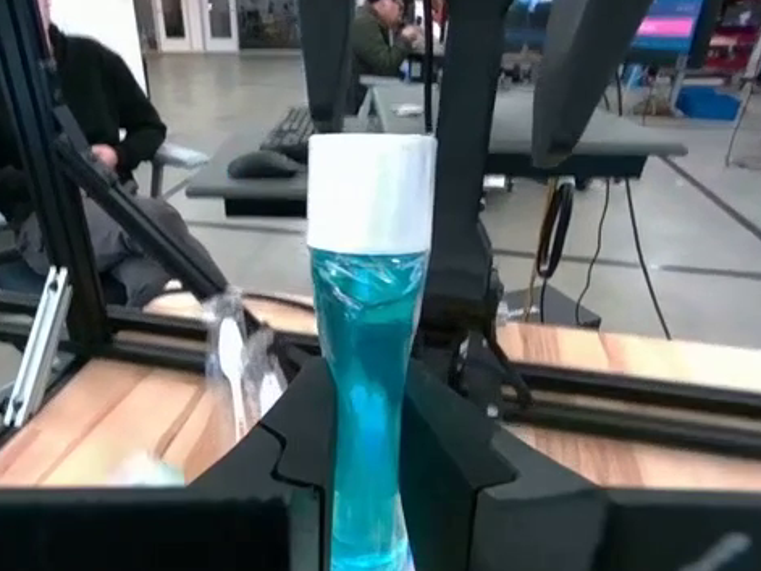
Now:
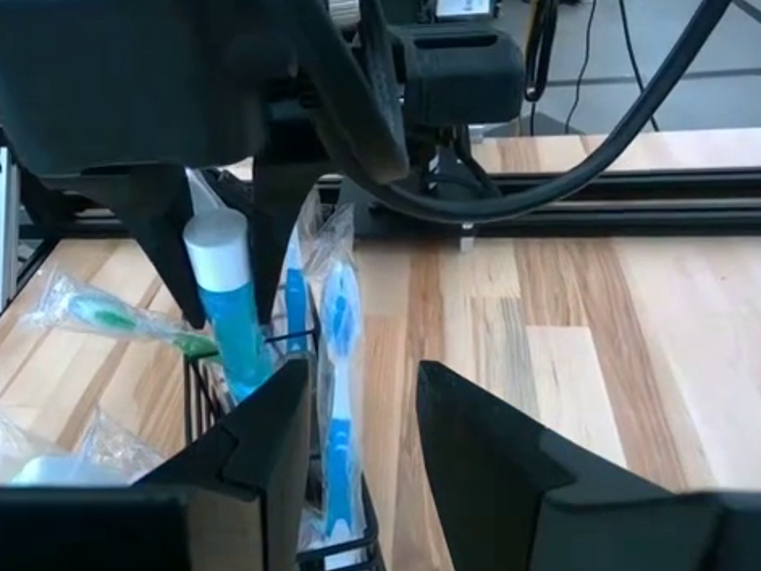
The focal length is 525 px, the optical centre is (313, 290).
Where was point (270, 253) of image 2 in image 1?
moved
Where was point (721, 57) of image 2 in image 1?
[715, 256]
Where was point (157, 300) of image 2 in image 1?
[179, 438]
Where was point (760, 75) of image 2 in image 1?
[754, 280]
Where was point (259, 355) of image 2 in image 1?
hidden
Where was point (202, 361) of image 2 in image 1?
hidden
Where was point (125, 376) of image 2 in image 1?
hidden
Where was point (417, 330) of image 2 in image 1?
hidden
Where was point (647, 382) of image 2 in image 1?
out of view
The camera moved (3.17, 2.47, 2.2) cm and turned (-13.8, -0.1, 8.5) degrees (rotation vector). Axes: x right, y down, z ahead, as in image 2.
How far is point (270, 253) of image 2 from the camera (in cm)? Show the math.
Same point in image 1: it moved, so can't triangulate
Depth ≈ 17.8 cm
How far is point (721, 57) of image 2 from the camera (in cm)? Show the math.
Same point in image 1: (715, 256)
Lens distortion: small
With the camera's turn undone = (715, 256) rotated by (13.8, 0.1, -8.5) degrees = (721, 60)
Shift in y = 60 - 57 = 3 px, too small to triangulate
Depth ≈ 250.2 cm
